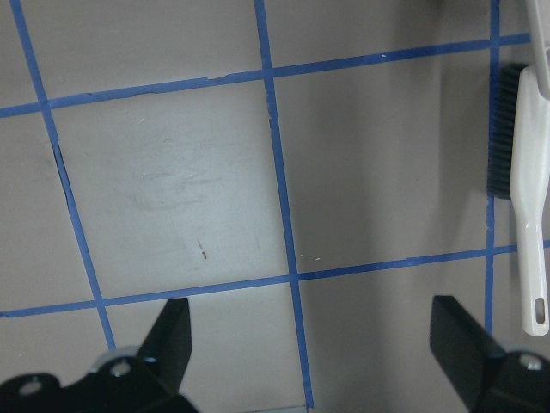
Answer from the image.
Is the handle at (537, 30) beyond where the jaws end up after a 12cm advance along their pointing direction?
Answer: Yes.
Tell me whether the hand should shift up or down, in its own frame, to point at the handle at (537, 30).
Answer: Up.
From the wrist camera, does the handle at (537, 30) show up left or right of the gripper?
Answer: Right.
